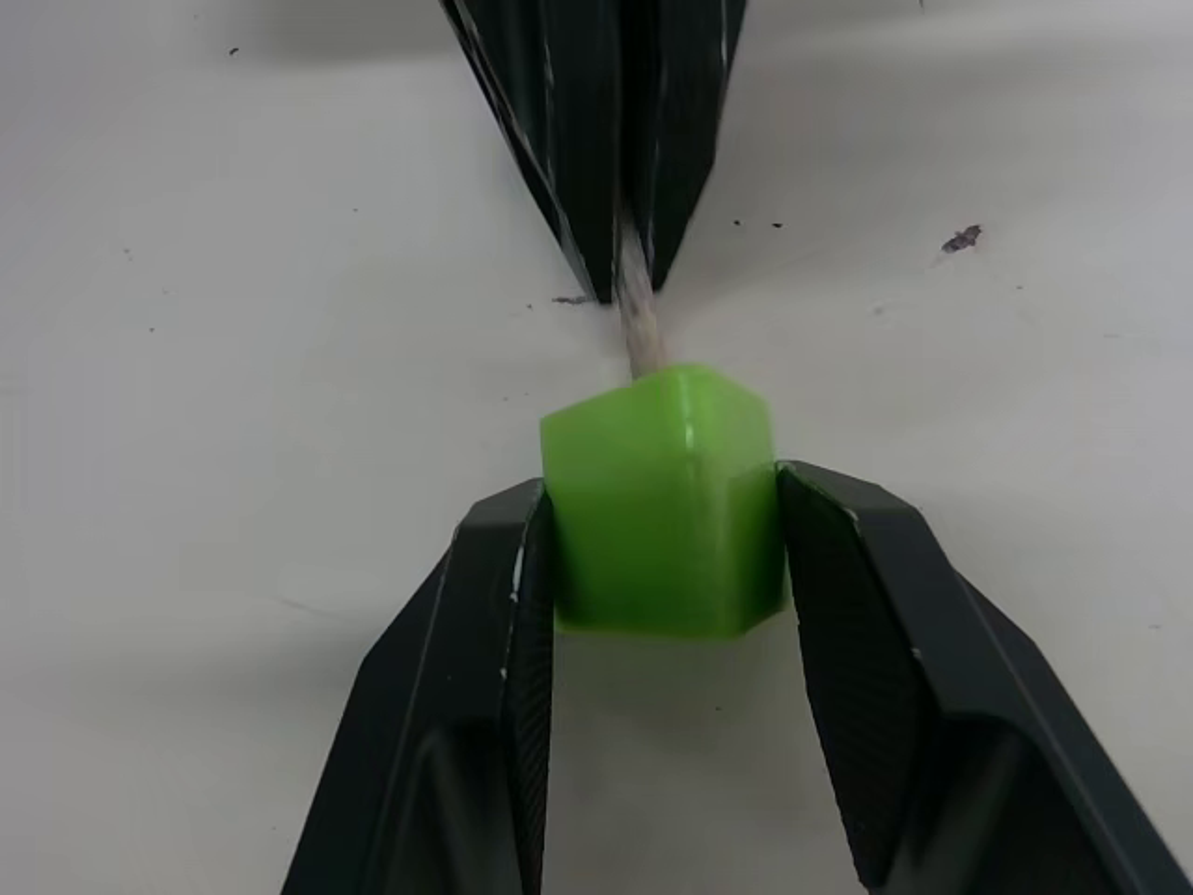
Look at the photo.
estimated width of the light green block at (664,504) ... 3 centimetres.
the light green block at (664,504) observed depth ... 8 centimetres.
